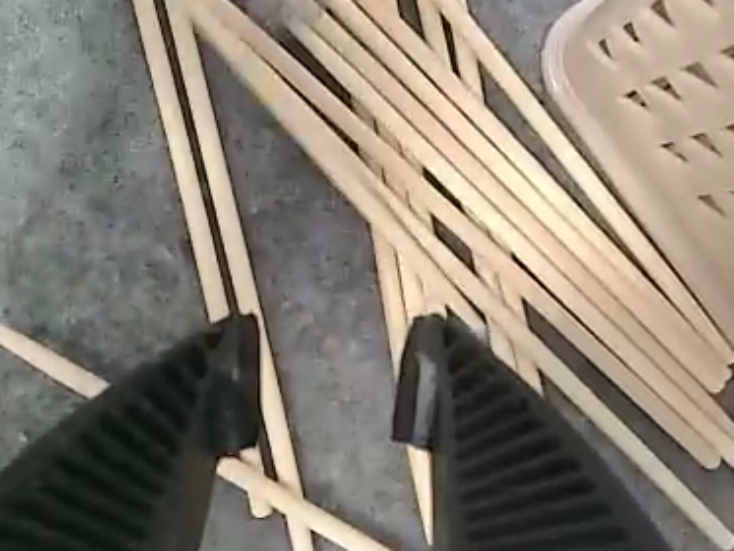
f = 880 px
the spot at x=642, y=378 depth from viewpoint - 25.1 cm
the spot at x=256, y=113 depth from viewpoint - 24.2 cm
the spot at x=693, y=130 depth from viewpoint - 20.7 cm
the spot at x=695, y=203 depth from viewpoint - 22.8 cm
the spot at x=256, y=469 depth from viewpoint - 23.9 cm
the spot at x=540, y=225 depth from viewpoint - 24.8 cm
